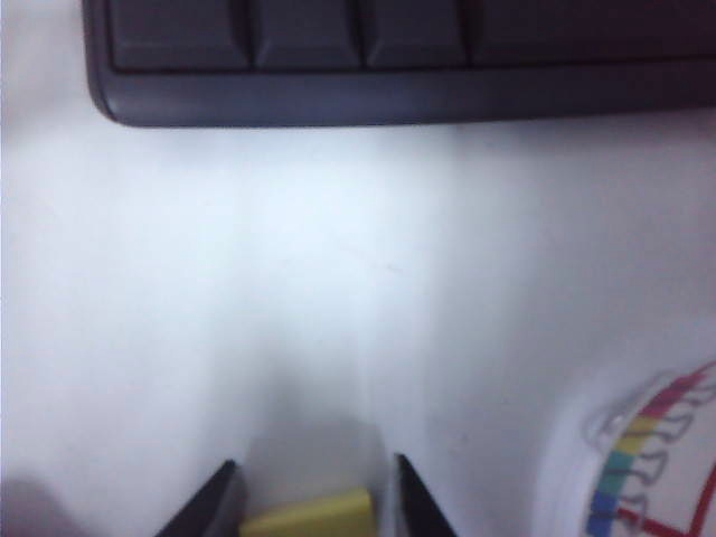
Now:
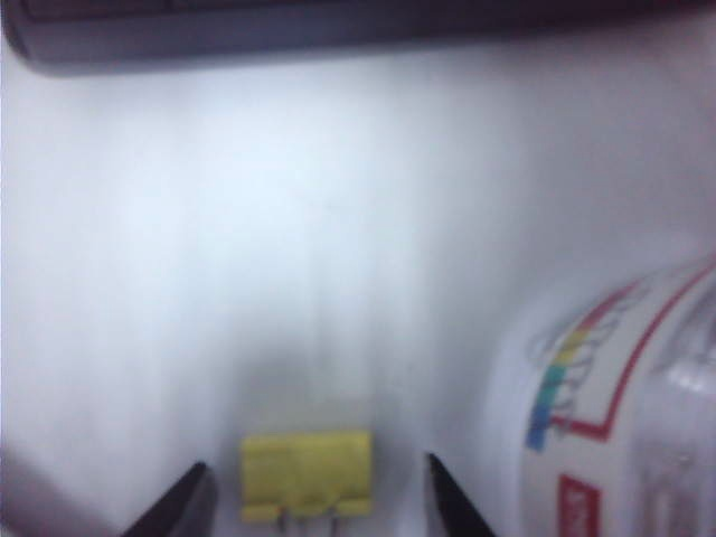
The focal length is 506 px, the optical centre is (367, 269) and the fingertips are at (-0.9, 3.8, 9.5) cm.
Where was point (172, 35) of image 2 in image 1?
[250, 96]
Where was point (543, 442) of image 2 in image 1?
[608, 534]
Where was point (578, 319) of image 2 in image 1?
[640, 403]
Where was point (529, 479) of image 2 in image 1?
out of view
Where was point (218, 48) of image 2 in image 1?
[292, 112]
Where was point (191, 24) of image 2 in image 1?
[269, 87]
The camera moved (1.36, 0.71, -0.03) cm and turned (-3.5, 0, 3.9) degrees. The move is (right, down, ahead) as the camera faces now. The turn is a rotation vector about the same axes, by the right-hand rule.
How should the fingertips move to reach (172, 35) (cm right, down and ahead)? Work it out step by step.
Same point in image 1: (250, 96)
Lens distortion: small
With the camera's turn undone = (250, 96) rotated by (3.5, 0, -3.9) degrees = (235, 69)
Shift in x = 235 - 172 = 63 px
Pixels from centre = 235 - 367 = -132 px
Depth = (focal length * move right - pixels from centre * move ahead) / shift = (506 * 1.36 - (-132) * (-0.03)) / 63 = (688.16 - 3.96) / 63 = 684.2 / 63 = 10.9 cm
Right of the camera = (x - centre x) * depth / focal length = (172 - 367) * 10.9 / 506 = -4.2 cm
Down from the camera = (y - centre y) * depth / focal length = (35 - 269) * 10.9 / 506 = -5.0 cm
From the fingertips = (right, down, depth) - fingertips = (-4.2, -5.0, 10.9) - (-0.9, 3.8, 9.5) = (-3.3, -8.8, 1.4) cm
Is that point where the fingertips would close? no
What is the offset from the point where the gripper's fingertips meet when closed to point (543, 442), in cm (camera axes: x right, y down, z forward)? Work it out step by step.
Same point in image 1: (608, 534)
Lens distortion: small
With the camera's turn undone = (608, 534) rotated by (3.5, 0, -3.9) degrees = (617, 480)
Shift in x = 617 - 543 = 74 px
Pixels from centre = 617 - 367 = 250 px
Depth = (focal length * move right - pixels from centre * move ahead) / shift = (506 * 1.36 - 250 * (-0.03)) / 74 = (688.16 - (-7.5)) / 74 = 695.66 / 74 = 9.4 cm
Right of the camera = (x - centre x) * depth / focal length = (543 - 367) * 9.4 / 506 = 3.3 cm
Down from the camera = (y - centre y) * depth / focal length = (442 - 269) * 9.4 / 506 = 3.2 cm
From the fingertips = (right, down, depth) - fingertips = (3.3, 3.2, 9.4) - (-0.9, 3.8, 9.5) = (4.2, -0.6, -0.1) cm
Is that point where the fingertips would close? maybe
